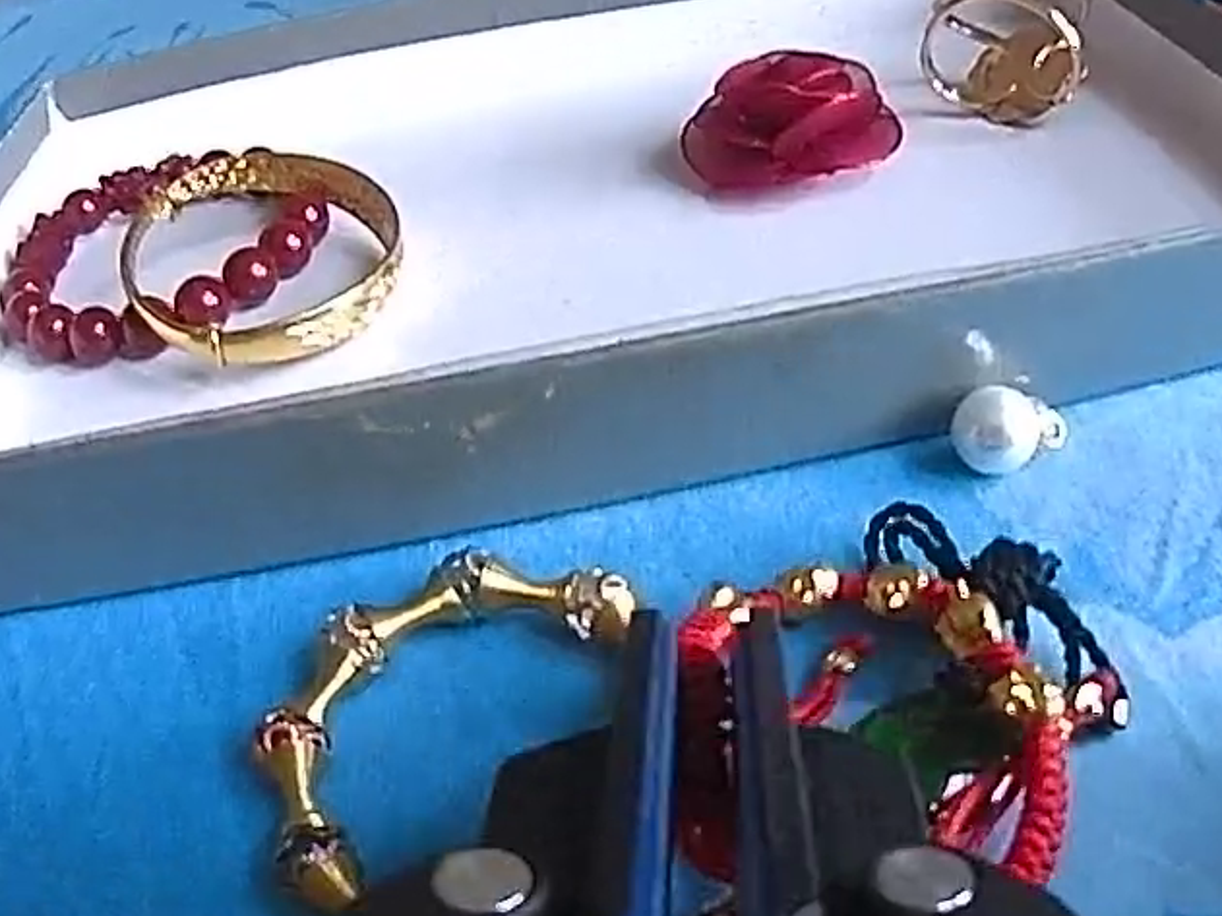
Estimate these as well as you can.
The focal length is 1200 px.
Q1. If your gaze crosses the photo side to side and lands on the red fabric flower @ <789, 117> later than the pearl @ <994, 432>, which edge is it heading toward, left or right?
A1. left

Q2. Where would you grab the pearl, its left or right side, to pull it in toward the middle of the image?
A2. left

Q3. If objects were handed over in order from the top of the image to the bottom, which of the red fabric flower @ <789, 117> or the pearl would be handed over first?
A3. the red fabric flower

